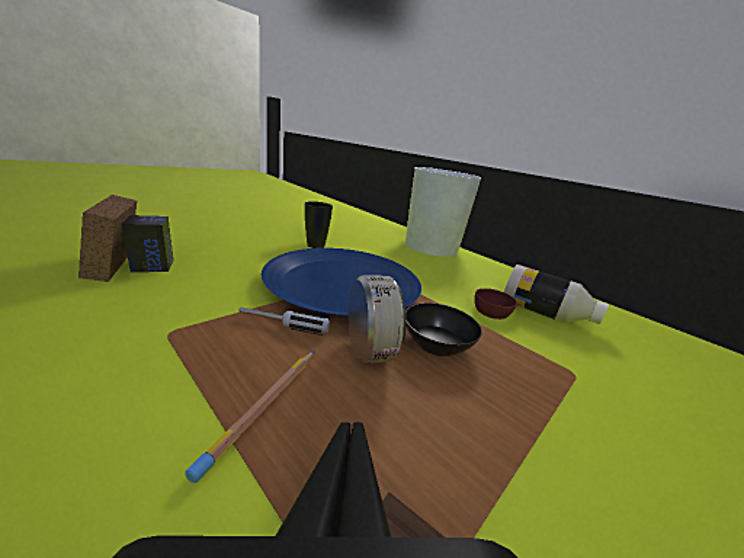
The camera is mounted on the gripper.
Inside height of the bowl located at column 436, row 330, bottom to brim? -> about 2.4 cm
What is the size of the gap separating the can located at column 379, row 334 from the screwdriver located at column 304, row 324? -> about 2.1 cm
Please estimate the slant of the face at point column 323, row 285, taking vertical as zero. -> about 90 deg
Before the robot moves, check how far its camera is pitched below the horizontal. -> about 24 deg
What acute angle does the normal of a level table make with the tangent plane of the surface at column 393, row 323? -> about 26 deg
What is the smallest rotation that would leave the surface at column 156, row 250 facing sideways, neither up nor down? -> about 0 deg
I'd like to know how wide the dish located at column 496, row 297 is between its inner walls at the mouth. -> about 5.4 cm
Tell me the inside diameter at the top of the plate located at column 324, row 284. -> about 22.9 cm
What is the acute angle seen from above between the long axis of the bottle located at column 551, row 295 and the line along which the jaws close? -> about 36 deg
